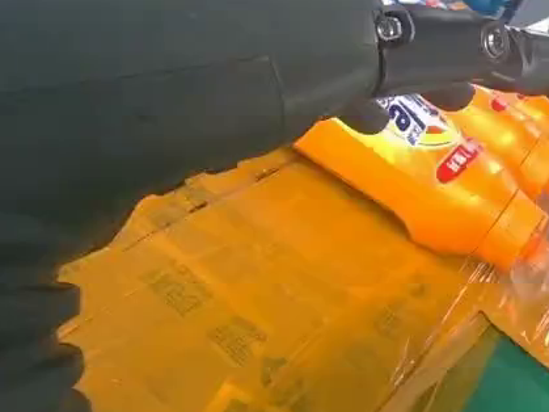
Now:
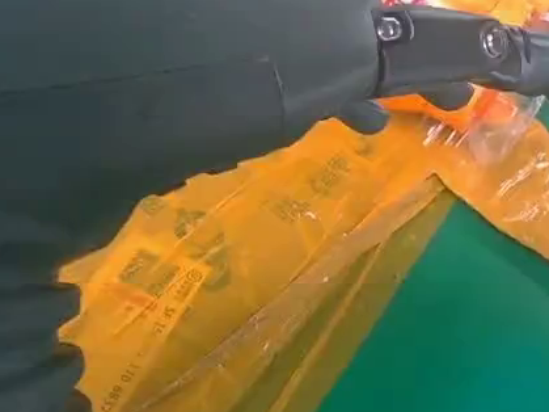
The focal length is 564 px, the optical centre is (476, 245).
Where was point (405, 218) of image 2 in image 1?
[457, 356]
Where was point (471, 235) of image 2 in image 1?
[515, 370]
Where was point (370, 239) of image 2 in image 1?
[428, 379]
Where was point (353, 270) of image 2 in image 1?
[415, 411]
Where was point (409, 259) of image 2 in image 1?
[463, 396]
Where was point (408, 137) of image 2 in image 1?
[456, 275]
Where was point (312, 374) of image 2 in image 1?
out of view
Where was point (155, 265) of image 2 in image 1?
out of view
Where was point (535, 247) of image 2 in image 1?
out of view
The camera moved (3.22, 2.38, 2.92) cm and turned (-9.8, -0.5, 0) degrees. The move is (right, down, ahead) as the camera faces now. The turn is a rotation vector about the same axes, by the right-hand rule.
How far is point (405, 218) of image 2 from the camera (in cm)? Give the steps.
Same point in image 1: (457, 356)
Lens distortion: small
With the camera's turn undone = (457, 356) rotated by (9.8, 0.5, 0) degrees = (462, 258)
Parallax in x = 462 - 405 = 57 px
Pixels from centre = 462 - 476 = -14 px
Depth = (focal length * move right - pixels from centre * move ahead) / parallax = (564 * 3.22 - (-14) * 2.92) / 57 = (1816.08 - (-40.88)) / 57 = 1856.96 / 57 = 32.6 cm
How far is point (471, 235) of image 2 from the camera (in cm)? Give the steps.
Same point in image 1: (515, 370)
Lens distortion: small
With the camera's turn undone = (515, 370) rotated by (9.8, 0.5, 0) degrees = (519, 272)
Parallax in x = 519 - 471 = 48 px
Pixels from centre = 519 - 476 = 43 px
Depth = (focal length * move right - pixels from centre * move ahead) / parallax = (564 * 3.22 - 43 * 2.92) / 48 = (1816.08 - 125.56) / 48 = 1690.52 / 48 = 35.2 cm
